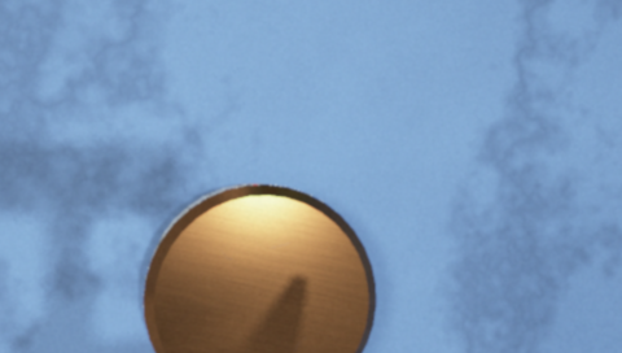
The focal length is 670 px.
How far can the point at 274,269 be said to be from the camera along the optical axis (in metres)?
0.235

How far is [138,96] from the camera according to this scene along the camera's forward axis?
25.9 cm

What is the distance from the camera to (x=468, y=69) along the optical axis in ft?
0.932

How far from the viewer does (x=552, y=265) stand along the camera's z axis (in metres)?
0.292

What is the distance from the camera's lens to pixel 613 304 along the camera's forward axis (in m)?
0.297

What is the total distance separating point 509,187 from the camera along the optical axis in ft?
0.945

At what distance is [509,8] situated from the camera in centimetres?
28.7

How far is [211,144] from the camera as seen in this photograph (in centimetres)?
26.5
